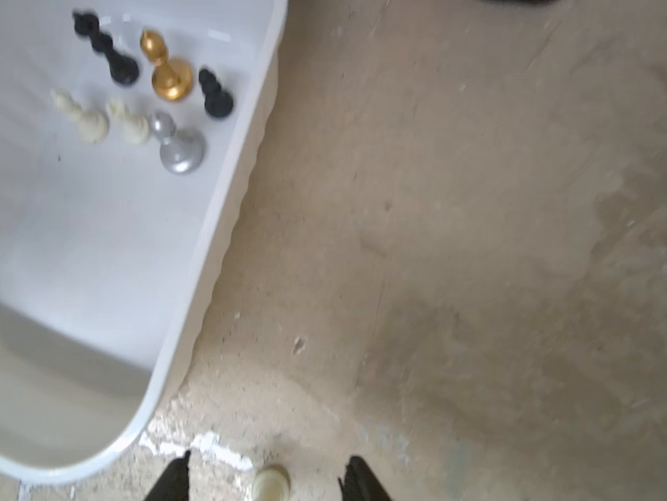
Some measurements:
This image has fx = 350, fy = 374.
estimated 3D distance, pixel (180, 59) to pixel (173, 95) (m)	0.020
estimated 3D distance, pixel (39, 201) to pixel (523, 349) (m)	0.291
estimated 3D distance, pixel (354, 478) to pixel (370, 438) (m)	0.111
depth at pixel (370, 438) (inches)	7.4
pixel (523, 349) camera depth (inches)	7.9
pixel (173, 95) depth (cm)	20.5
